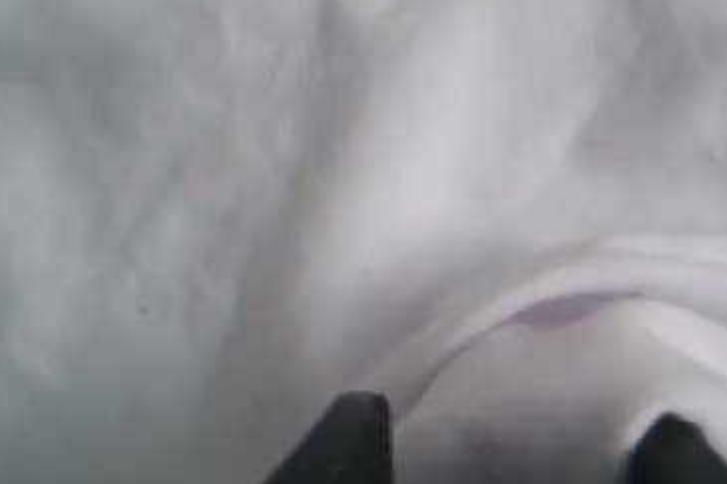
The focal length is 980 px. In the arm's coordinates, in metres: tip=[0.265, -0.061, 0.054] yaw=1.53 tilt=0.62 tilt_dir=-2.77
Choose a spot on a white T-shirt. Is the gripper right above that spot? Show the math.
White T-shirt: at (465, 52)
Going straight down, the gripper lands at: (595, 431)
Offset right in the image ≈ -0.028 m
Offset up in the image ≈ 0.081 m
Image right, in the arm's axes = (cos(yaw), sin(yaw)) = (cos(1.53), sin(1.53)) = (0.041, 0.999)
Image up, in the arm's axes = (-sin(yaw), cos(yaw)) = (-0.999, 0.041)
Move = offset right * image right + offset up * image up = -0.028 * (0.041, 0.999) + 0.081 * (-0.999, 0.041) = (-0.082, -0.025) m
New position = tip + move = (0.265, -0.061) + (-0.082, -0.025) = (0.183, -0.086) m
Distance to move = sqrt((-0.082)^2 + (-0.025)^2) = 0.086 m
Lined up (within 0.02 m)? 0.086 >= 0.02, so no
